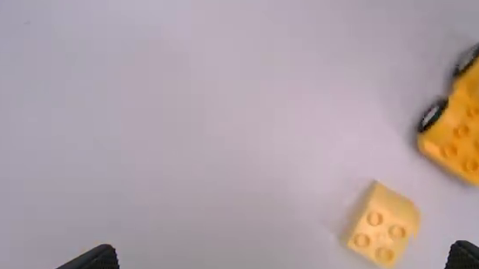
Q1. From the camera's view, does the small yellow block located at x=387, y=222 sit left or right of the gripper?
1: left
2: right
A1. 2: right

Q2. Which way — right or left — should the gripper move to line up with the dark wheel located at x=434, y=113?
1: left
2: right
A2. 2: right

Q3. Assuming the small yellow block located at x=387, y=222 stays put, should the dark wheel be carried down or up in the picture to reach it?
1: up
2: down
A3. 2: down

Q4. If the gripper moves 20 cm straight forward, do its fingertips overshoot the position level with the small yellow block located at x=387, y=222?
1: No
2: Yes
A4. 2: Yes

